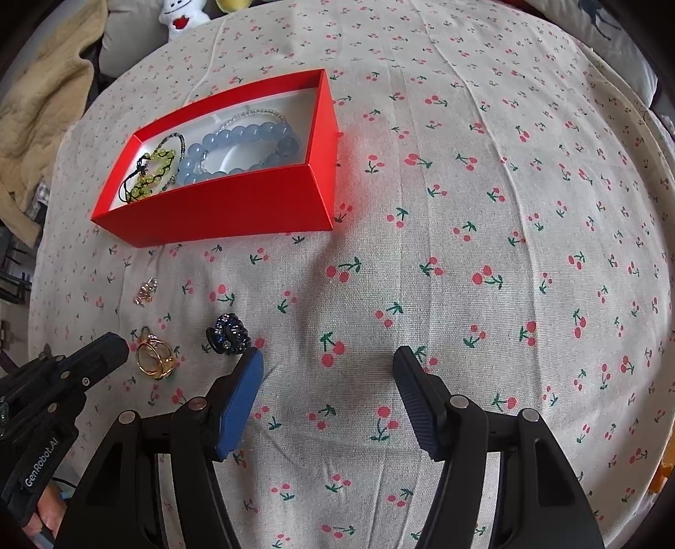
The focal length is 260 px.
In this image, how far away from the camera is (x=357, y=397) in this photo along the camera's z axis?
0.117 meters

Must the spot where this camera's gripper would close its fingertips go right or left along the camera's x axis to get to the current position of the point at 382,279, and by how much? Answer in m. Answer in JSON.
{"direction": "right", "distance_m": 0.025}

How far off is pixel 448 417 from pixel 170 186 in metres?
0.192

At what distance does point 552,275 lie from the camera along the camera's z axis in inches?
4.41

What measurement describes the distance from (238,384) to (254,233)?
0.321 feet

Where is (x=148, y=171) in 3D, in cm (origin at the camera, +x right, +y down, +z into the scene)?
(-13.3, -8.4, 14.2)

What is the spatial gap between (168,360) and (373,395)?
0.441ft

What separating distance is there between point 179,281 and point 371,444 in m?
0.158

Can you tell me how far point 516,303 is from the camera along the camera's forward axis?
0.115 m

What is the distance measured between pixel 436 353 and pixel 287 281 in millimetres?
88

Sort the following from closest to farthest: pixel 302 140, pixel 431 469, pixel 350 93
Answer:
pixel 431 469, pixel 302 140, pixel 350 93

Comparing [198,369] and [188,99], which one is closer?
[198,369]

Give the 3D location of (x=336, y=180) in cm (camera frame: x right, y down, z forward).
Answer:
(0.4, -6.6, 15.4)

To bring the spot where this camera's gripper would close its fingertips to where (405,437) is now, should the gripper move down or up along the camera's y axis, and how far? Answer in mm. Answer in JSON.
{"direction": "down", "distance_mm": 35}

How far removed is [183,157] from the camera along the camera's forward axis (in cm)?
14.0

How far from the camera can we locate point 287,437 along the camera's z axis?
113mm

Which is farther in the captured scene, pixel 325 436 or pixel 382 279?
pixel 382 279

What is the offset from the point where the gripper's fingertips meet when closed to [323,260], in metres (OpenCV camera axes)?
(-0.005, -0.050, 0.013)

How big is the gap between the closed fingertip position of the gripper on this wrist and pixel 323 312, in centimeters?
2.4

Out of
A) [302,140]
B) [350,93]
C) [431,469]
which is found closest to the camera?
[431,469]

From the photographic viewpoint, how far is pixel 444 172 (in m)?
0.140

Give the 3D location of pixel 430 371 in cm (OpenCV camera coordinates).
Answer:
(4.9, 4.2, 11.6)

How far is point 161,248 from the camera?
172 millimetres

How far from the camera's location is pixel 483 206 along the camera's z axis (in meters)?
0.130

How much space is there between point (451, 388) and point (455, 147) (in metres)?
0.152

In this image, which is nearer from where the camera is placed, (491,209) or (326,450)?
(326,450)

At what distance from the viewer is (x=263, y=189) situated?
11.2 cm
